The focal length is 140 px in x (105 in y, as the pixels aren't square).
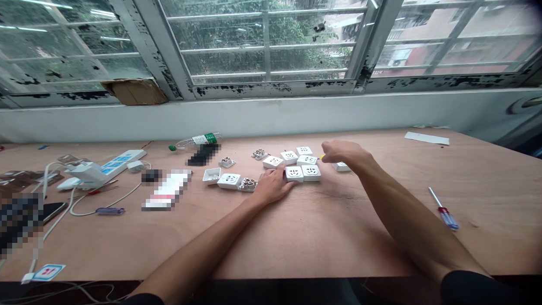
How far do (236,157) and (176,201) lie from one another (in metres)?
0.257

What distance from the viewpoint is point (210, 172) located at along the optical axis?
1.447 feet

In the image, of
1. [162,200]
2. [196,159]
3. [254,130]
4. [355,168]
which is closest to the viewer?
[355,168]

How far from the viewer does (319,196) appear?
35.5cm

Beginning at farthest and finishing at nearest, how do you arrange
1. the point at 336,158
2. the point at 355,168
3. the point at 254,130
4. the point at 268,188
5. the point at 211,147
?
the point at 254,130 > the point at 211,147 > the point at 268,188 > the point at 336,158 > the point at 355,168

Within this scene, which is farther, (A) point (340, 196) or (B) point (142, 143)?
(B) point (142, 143)

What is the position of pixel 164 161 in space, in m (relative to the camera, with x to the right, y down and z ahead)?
(-0.434, 0.045, 0.547)

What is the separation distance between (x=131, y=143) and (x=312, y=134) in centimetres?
93.7

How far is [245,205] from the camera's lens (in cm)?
30.0

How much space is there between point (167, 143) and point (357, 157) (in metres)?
0.810

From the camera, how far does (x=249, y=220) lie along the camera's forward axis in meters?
0.286

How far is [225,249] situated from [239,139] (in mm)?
556

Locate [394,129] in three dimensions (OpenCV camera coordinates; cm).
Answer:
(61.5, -15.2, 69.0)

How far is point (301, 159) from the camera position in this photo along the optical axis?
45.8 cm

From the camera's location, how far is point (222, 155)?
21.83 inches

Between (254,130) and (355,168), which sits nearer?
(355,168)

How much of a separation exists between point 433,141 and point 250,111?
0.778 meters

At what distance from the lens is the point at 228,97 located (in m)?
0.635

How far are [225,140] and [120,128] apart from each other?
0.519 metres

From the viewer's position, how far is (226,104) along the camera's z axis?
1.953ft

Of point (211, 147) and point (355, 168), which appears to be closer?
point (355, 168)

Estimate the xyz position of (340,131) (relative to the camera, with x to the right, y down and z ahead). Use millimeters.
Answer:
(369, -145, 729)

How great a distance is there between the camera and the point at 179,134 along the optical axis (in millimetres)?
695
